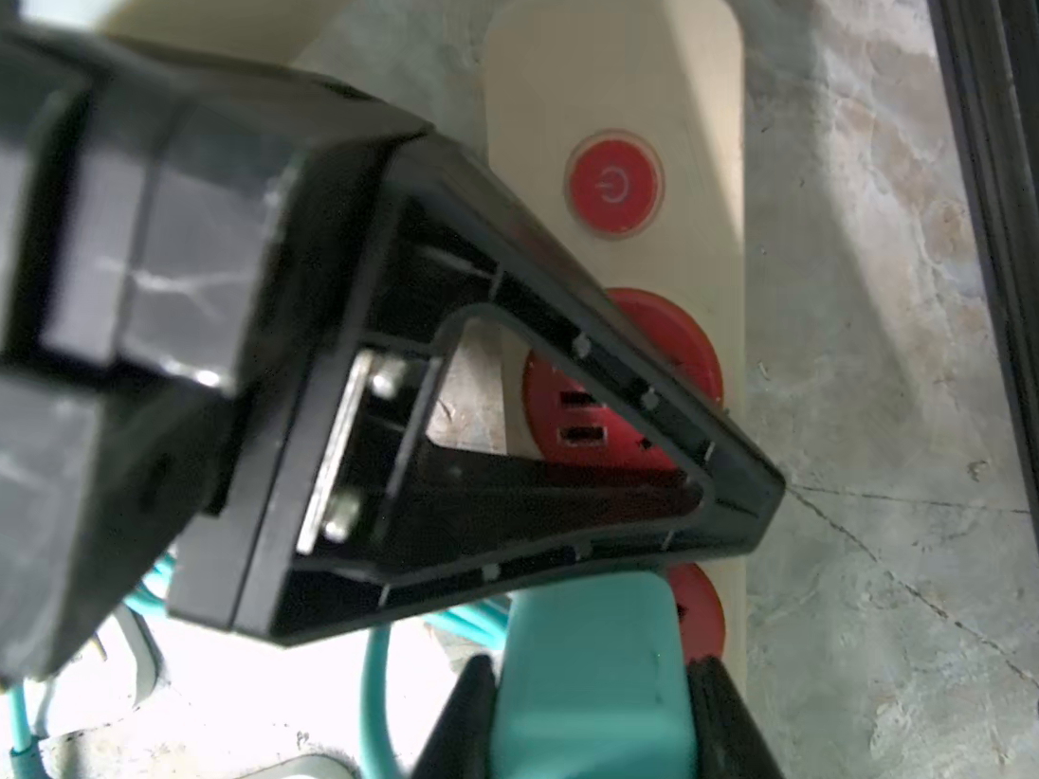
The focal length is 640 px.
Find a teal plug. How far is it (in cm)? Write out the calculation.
Pixel: (592, 708)
Opposite edges: (491, 740), (695, 740)
Size in the image = 695 - 491 = 204 px
Physical size ~ 2.4 cm
Distance = focal length * physical size / size in the image = 640 * 2.4 / 204 = 7.5 cm
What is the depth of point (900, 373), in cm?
14.2
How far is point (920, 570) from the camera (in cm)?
14.8
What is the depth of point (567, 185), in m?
0.114
